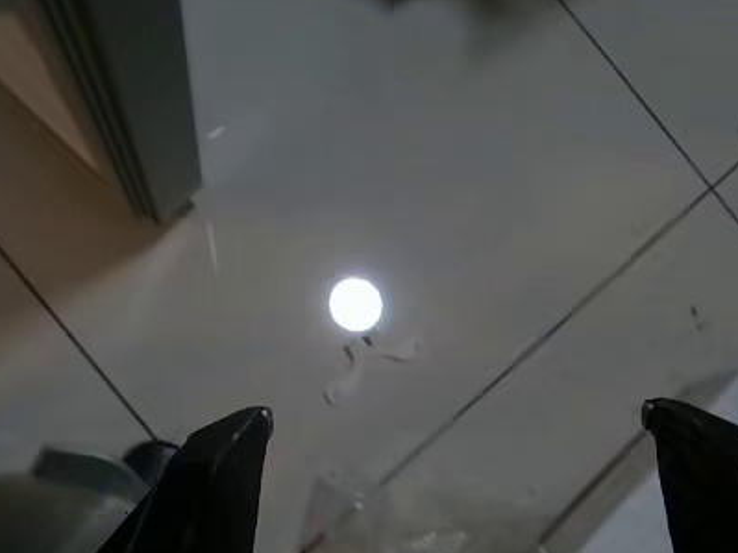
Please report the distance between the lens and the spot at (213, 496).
8.8 centimeters
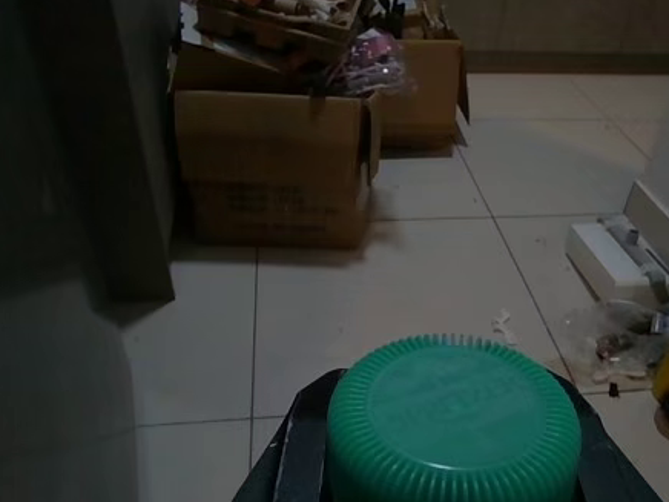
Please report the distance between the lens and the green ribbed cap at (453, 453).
6.2 centimeters
